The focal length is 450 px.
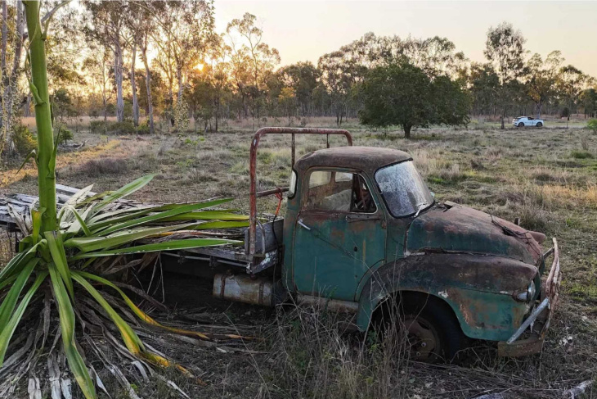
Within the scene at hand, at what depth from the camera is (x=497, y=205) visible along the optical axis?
1035 centimetres

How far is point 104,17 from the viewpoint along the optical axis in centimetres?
4031

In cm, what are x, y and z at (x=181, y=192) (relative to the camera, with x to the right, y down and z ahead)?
(-323, -18, 1248)

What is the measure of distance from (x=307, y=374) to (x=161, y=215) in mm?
2365

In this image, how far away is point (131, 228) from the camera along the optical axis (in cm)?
482

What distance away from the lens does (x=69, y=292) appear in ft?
13.2

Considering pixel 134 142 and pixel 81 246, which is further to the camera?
pixel 134 142

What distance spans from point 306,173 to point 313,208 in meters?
0.34

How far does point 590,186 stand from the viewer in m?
12.1

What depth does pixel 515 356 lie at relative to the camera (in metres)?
3.75

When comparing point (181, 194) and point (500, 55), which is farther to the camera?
point (500, 55)

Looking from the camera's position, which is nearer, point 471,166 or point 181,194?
point 181,194

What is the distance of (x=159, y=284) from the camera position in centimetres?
512

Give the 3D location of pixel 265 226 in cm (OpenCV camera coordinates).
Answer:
(-33, 27, 446)

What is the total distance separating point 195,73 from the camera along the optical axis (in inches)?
1743

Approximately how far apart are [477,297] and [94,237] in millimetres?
3559

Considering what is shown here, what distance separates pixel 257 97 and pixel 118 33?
1811 cm

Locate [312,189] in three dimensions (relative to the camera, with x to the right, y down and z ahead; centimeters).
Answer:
(14, -9, 429)

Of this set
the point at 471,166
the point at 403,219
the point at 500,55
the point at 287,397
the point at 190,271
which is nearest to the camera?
the point at 287,397

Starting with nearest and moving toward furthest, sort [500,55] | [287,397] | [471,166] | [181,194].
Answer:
[287,397] < [181,194] < [471,166] < [500,55]

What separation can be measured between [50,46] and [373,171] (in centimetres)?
454

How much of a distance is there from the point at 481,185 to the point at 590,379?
32.9 feet

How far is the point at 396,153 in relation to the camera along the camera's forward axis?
4.52 metres
